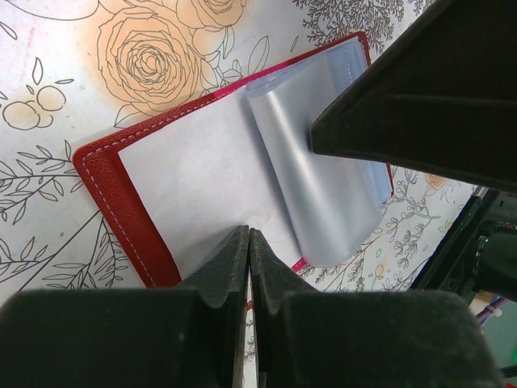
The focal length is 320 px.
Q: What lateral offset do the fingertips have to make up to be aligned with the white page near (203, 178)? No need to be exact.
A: left by 18 mm
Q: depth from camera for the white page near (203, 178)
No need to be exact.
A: 132 mm
